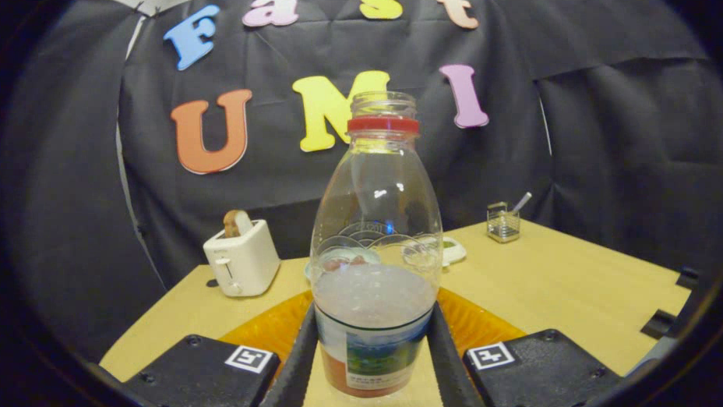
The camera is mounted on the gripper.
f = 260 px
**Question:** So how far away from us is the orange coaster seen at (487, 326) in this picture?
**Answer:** Relative to the camera, the orange coaster seen at (487, 326) sits at a depth of 9.2 centimeters.

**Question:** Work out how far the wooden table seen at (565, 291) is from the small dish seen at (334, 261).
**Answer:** The actual distance between the wooden table seen at (565, 291) and the small dish seen at (334, 261) is close to 48.8 centimeters.

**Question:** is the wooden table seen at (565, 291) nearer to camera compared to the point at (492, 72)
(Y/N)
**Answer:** Y.

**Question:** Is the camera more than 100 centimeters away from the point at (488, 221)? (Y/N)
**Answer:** N.

